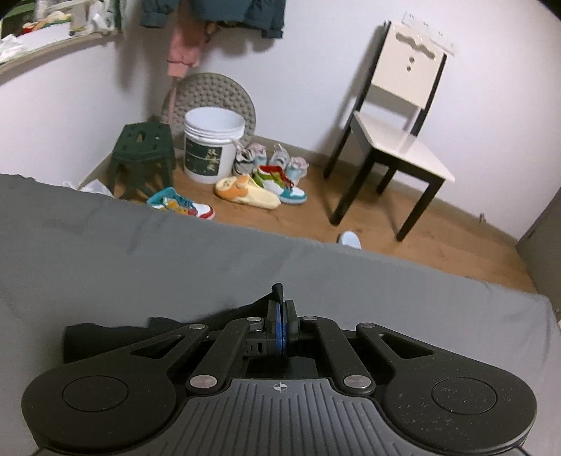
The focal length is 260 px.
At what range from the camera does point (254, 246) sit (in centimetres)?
26.0

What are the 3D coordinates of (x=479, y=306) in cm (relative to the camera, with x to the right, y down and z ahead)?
(30.1, 9.5, 30.3)

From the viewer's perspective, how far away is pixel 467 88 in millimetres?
935

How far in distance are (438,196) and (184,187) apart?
4.867 feet

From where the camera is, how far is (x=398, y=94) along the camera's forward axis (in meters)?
0.987

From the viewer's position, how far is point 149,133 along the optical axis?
0.821 m

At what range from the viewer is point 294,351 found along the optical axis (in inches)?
3.82

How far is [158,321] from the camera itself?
182 millimetres

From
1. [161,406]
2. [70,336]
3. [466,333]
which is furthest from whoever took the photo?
[466,333]

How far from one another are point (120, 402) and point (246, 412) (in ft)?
0.104

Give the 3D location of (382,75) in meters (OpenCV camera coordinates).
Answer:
(0.461, -0.743, 0.937)

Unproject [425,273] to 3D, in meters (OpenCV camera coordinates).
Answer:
(0.194, 0.041, 0.310)

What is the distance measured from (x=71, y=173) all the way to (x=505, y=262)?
2.585 meters

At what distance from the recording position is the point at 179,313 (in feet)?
0.629

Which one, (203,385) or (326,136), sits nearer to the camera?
(203,385)

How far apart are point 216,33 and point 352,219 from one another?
1.080 meters

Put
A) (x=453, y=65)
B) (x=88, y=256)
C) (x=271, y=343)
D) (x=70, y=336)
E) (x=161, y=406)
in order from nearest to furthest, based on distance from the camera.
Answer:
(x=161, y=406), (x=271, y=343), (x=70, y=336), (x=88, y=256), (x=453, y=65)

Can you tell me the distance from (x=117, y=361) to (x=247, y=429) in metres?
0.044

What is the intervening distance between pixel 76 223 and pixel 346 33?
1.242 meters

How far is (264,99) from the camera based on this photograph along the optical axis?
1155 millimetres

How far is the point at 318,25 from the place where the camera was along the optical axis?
85.9 centimetres

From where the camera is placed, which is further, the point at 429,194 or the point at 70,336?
the point at 429,194
